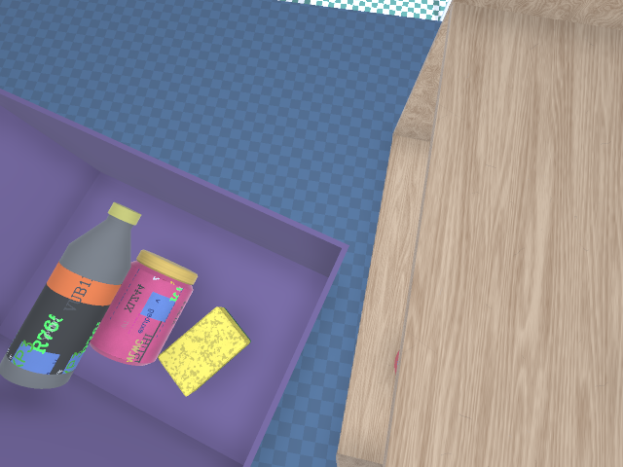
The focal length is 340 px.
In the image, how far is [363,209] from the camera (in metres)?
0.49

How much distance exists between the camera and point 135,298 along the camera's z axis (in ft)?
1.25

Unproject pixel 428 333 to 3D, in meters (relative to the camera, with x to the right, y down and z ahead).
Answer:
(0.079, 0.067, 0.229)

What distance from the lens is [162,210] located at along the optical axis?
1.601ft

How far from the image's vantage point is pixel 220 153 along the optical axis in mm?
511

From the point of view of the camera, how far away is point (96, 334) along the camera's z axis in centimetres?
37.4

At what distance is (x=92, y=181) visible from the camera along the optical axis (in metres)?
0.50

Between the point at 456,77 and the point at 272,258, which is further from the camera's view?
the point at 272,258

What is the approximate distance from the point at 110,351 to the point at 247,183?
0.891 ft

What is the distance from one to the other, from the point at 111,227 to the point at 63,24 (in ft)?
1.48

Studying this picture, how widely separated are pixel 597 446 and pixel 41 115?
48.2 centimetres

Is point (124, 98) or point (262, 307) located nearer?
point (262, 307)

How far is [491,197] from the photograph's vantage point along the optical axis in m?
0.25

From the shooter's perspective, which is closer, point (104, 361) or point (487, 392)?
point (487, 392)

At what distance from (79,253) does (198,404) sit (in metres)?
0.23

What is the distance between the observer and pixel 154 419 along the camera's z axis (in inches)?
16.51

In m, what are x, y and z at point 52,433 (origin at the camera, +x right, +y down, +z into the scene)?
(-0.239, 0.184, 0.312)
